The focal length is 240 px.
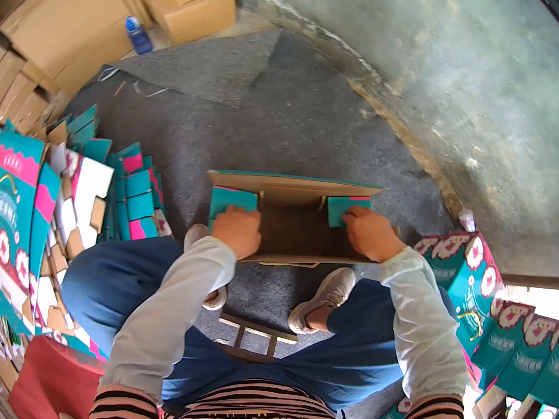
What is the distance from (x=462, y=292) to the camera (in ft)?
1.51

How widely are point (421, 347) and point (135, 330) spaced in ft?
1.24

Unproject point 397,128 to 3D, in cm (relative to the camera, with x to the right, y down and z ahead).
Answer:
(45.0, -31.0, 78.8)

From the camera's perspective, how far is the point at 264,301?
0.67 meters

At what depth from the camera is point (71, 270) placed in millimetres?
221

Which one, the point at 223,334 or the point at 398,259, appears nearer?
the point at 398,259

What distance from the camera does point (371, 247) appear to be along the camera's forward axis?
0.36 m

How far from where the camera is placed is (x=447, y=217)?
0.79m

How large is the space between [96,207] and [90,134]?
244mm

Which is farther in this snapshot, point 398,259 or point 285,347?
point 285,347

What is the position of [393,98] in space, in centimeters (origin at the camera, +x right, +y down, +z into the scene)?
(41.5, -40.2, 72.3)

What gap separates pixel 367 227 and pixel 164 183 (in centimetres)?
60.7

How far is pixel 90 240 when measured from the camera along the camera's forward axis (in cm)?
36.4

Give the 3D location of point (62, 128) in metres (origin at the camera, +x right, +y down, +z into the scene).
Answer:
(-0.481, -0.196, 0.345)

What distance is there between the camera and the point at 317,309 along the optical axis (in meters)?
0.62

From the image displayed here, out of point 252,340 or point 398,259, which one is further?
point 252,340

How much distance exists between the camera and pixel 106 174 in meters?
0.36

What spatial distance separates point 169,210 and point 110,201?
0.20 meters

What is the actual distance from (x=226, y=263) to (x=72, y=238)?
1.221 feet

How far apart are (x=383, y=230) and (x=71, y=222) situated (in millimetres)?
599

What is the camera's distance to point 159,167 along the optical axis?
0.69 m
